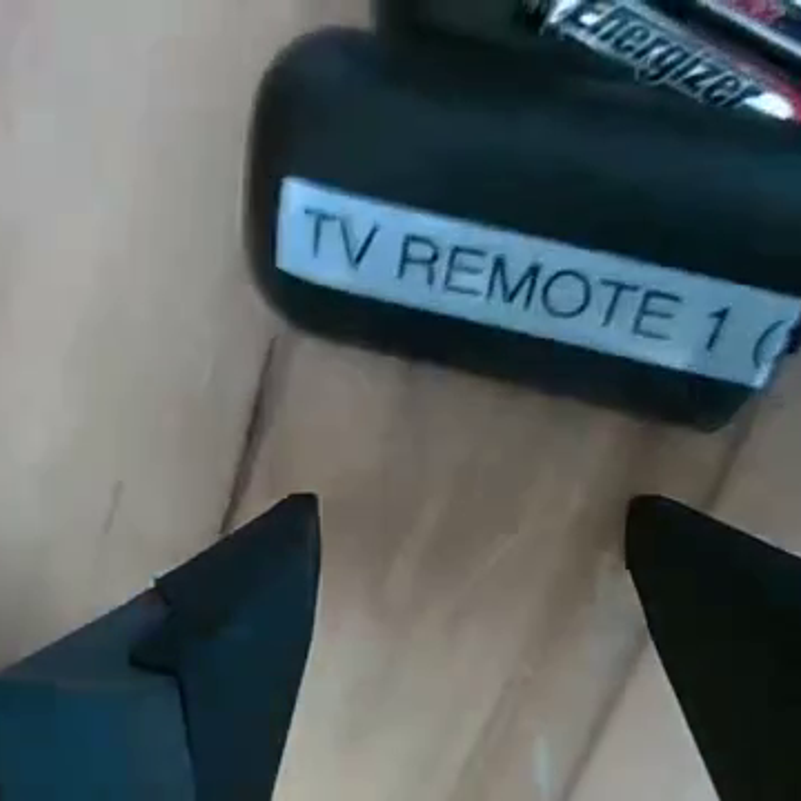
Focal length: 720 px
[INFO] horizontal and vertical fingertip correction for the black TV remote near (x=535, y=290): Right 0.3 cm, up 4.0 cm
